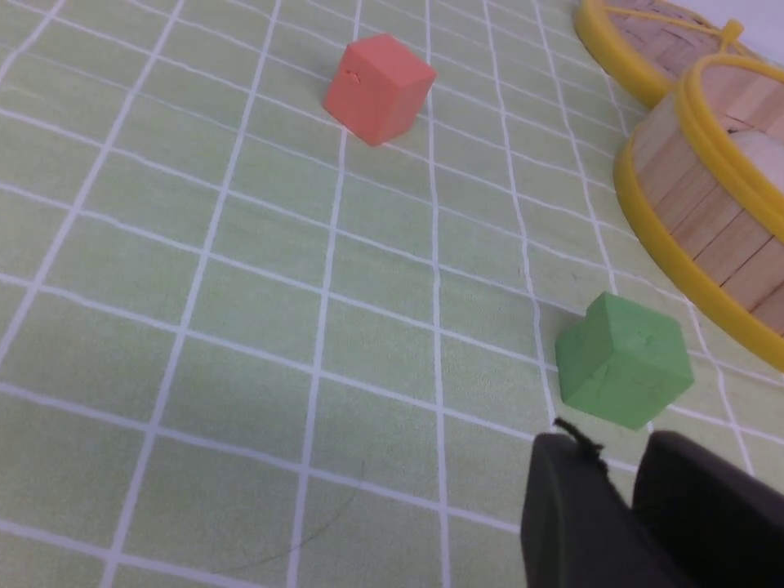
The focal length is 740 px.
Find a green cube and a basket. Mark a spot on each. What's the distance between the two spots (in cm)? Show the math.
Green cube: at (624, 364), depth ≈ 27.8 cm
Basket: at (743, 246), depth ≈ 36.0 cm
Difference across the image ≈ 10.4 cm
Depth difference = 36.0 − 27.8 = 8.2 cm
Total distance = √(difference across the image² + depth difference²) = √(10.4² + 8.2²) = 13.2 cm
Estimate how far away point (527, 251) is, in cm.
35.8
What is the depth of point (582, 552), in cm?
8.4
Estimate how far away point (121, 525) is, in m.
0.195
